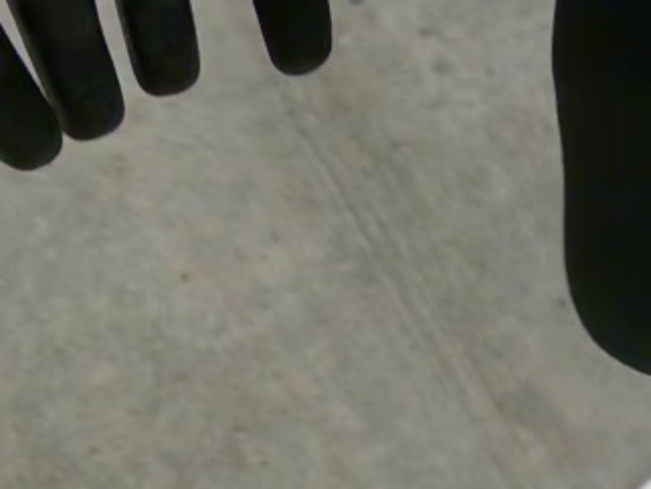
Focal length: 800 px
(1) Work out how far the point at column 358, row 148 is from the camera's viewpoint. In millimetres, please.
Solution: About 576 mm
(2) Is the point at column 55, row 287 more than 700 mm from where the picture was taken?
Solution: No
(3) i need the depth for the point at column 563, row 473
In millimetres, please.
Solution: About 596 mm
(4) how far away is the point at column 55, row 287 from the point at column 217, row 487
In millimetres, please.
Solution: About 171 mm
(5) how far away is the point at column 354, row 150 from the camera in this shot
In millimetres, please.
Solution: About 574 mm
(6) Does the point at column 132, row 449 fall at a range of less than 400 mm from the camera?
Solution: No
